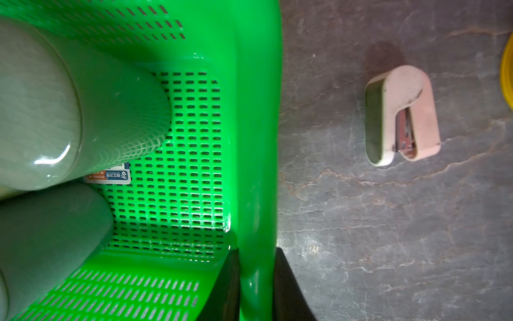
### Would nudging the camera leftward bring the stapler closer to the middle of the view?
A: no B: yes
A

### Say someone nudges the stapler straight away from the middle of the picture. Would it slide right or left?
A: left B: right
B

